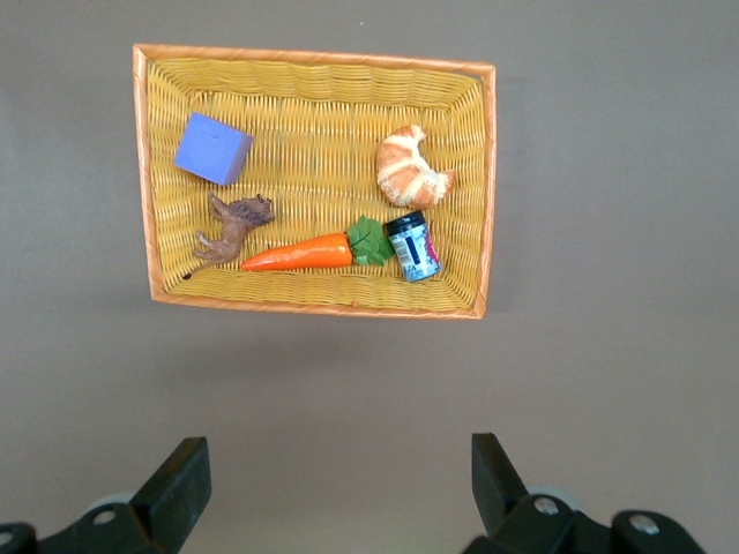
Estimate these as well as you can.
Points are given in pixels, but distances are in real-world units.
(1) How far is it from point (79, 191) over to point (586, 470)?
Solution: about 77.4 cm
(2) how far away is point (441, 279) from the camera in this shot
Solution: about 57.4 cm
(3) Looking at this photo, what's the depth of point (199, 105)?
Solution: about 53.5 cm
